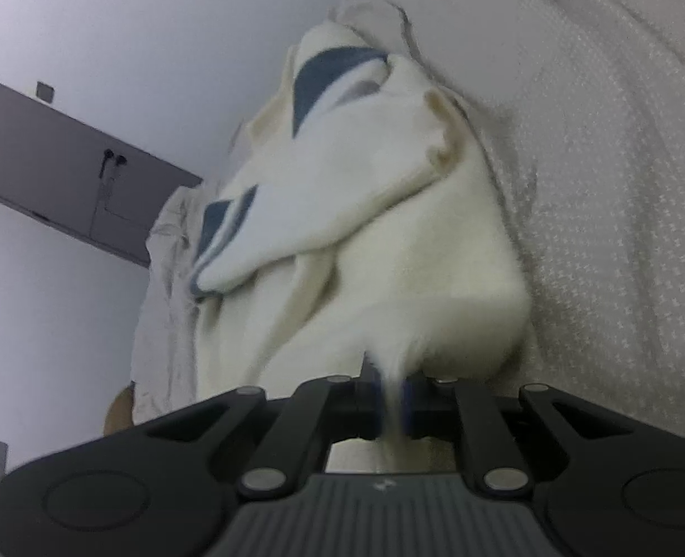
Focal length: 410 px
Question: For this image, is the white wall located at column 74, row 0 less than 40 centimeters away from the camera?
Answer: no

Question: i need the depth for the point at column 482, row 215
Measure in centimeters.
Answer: Depth: 18.3 centimeters.

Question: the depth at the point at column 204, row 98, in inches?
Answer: Close to 53.0 inches.

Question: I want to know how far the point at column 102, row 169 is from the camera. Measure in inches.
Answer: I'd say 64.4 inches.

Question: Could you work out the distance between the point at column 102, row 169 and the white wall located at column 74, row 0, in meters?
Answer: Close to 0.836 meters.

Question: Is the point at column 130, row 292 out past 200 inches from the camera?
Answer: no

